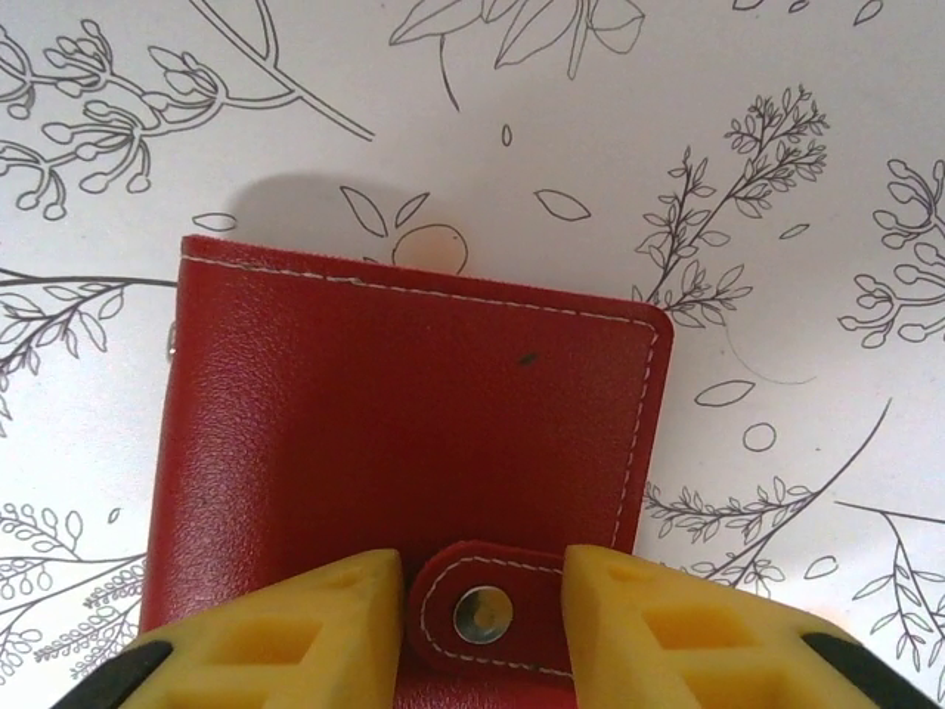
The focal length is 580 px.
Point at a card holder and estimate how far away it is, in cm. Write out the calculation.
Pixel: (414, 414)
Opposite edges: (160, 451), (637, 523)
Size in the image = sqrt((637 - 160)**2 + (523 - 451)**2) = 482 px
Real size ~ 7.5 cm
Distance = focal length * real size / size in the image = 580 * 7.5 / 482 = 9.0 cm
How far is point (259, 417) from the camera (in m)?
0.09
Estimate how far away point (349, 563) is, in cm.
8.3
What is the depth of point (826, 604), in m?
0.11
